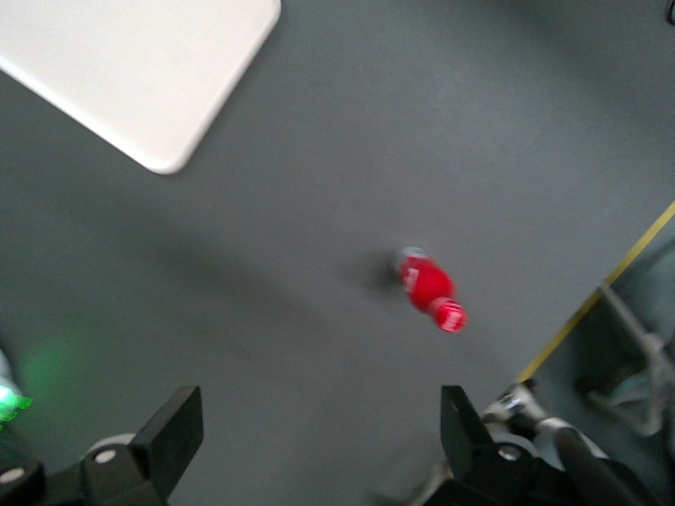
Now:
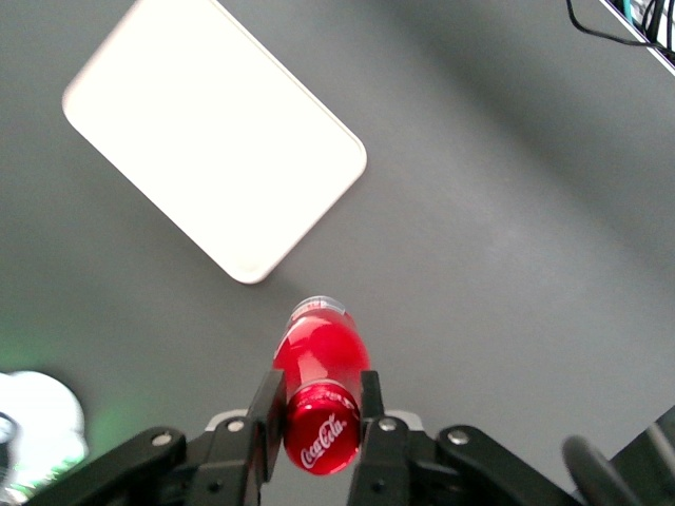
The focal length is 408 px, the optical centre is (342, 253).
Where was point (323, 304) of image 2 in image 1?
moved
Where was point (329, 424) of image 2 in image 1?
moved
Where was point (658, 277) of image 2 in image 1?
[610, 106]
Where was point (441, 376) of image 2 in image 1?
[389, 243]
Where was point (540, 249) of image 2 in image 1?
[484, 84]
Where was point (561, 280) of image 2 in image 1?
[509, 119]
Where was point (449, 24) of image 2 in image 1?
out of view
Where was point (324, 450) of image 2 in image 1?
moved
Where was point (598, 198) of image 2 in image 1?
[544, 17]
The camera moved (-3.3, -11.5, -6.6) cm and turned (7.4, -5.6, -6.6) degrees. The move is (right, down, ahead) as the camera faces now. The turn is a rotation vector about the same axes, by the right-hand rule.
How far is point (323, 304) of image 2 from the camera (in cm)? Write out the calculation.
In image 1: it moved, so can't triangulate
Depth by eye ≈ 22.4 cm
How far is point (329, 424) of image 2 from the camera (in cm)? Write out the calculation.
In image 1: it moved, so can't triangulate
Depth by eye ≈ 12.9 cm
